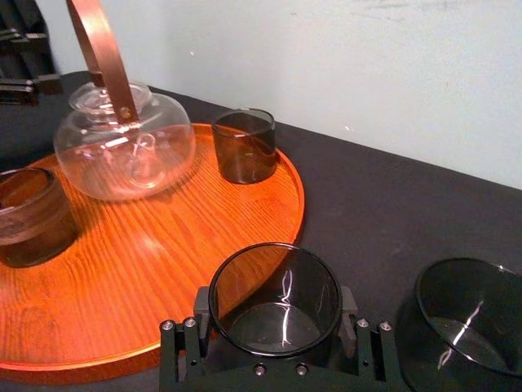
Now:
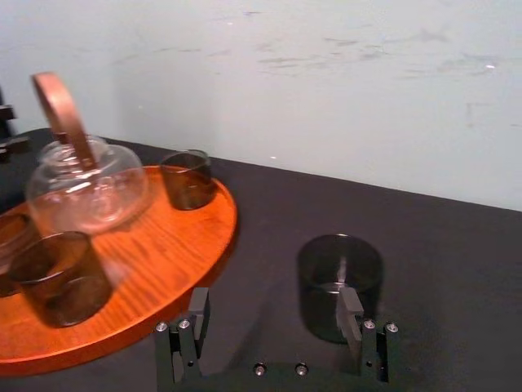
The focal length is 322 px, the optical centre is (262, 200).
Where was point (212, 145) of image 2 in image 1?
[275, 106]
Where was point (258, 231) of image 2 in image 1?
[330, 224]
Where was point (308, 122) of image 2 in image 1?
[406, 87]
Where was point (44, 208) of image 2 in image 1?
[73, 164]
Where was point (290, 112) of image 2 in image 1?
[383, 71]
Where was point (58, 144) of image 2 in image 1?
[93, 87]
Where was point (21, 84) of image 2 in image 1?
[67, 19]
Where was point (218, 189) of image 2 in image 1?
[281, 162]
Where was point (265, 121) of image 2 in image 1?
[346, 80]
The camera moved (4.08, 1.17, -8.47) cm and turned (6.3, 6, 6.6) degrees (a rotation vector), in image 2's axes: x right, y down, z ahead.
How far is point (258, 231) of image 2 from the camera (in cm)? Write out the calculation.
In image 1: (330, 224)
Lens distortion: small
Without the rotation = (330, 224) rotated by (-6.3, -6, -6.6) degrees = (300, 253)
Parallax in x = 300 - 258 = 42 px
Pixels from centre = 300 - 262 = 38 px
Depth = (focal length × move right - pixels from centre × move ahead) / parallax = (322 × 4.08 - 38 × (-8.47)) / 42 = (1313.76 - (-321.86)) / 42 = 1635.62 / 42 = 38.9 cm
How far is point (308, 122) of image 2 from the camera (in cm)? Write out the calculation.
In image 1: (406, 87)
Lens distortion: small
Without the rotation = (406, 87) rotated by (-6.3, -6, -6.6) degrees = (352, 116)
Parallax in x = 352 - 308 = 44 px
Pixels from centre = 352 - 262 = 90 px
Depth = (focal length × move right - pixels from centre × move ahead) / parallax = (322 × 4.08 - 90 × (-8.47)) / 44 = (1313.76 - (-762.3)) / 44 = 2076.06 / 44 = 47.2 cm
